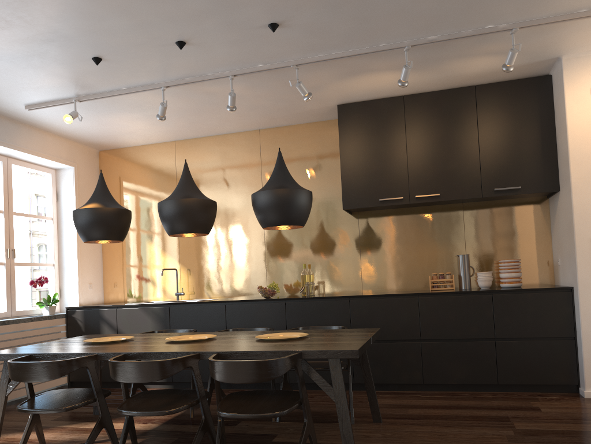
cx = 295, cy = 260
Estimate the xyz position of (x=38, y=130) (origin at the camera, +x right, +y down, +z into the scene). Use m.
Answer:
(-2.73, -1.38, 5.41)

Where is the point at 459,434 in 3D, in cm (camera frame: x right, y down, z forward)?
(107, 114, 334)

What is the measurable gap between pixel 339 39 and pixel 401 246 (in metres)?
2.34

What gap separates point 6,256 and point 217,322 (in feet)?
7.45

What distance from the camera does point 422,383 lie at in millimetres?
4585

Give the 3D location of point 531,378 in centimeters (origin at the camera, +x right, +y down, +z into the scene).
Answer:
(201, 100, 434)

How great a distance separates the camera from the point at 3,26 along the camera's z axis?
3.31 meters

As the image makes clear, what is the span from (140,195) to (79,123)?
3.83 feet

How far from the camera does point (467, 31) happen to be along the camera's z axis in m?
3.68

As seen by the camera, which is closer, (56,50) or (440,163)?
(56,50)

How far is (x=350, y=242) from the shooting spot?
18.1 ft

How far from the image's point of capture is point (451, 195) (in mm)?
4776

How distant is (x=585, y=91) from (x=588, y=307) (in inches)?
68.9

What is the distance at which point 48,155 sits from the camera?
5516 mm

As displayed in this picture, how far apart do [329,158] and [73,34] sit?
113 inches

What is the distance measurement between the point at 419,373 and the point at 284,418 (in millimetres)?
1383

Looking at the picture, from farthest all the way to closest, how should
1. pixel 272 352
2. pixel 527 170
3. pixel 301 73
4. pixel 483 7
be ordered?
pixel 527 170
pixel 301 73
pixel 483 7
pixel 272 352

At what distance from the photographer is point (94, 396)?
3153 mm

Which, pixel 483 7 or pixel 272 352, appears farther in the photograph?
pixel 483 7

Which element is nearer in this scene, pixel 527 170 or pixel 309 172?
pixel 527 170

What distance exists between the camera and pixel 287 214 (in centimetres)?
325

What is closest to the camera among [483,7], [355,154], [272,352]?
[272,352]

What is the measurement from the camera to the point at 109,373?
5.46 metres
